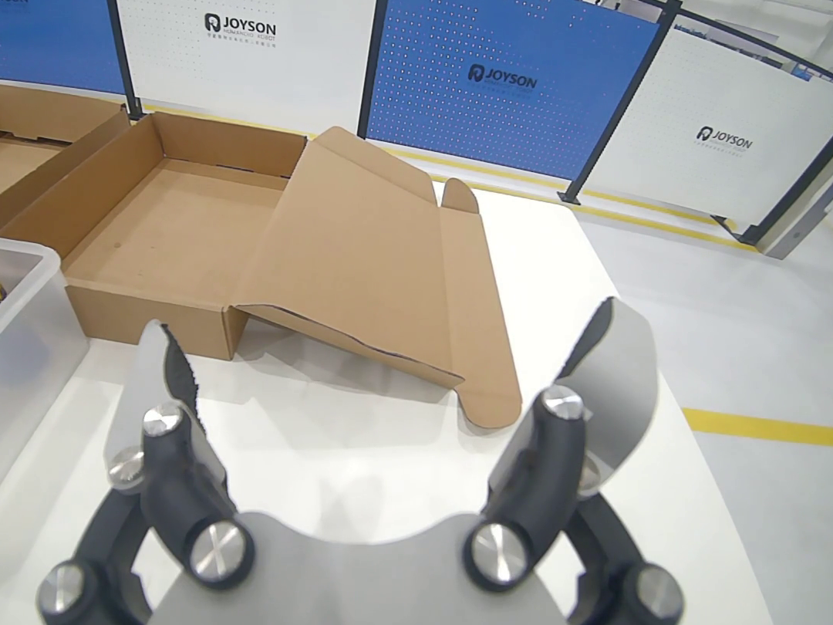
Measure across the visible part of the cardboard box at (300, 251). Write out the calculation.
Physical span ≈ 48.2 cm
Edge pixels: (46, 192), (499, 297)
Span in pixels = sqrt((499 - 46)^2 + (297 - 192)^2) = 465 px
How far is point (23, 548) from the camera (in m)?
0.21
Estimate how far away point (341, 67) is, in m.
2.11
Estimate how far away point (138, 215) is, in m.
0.43
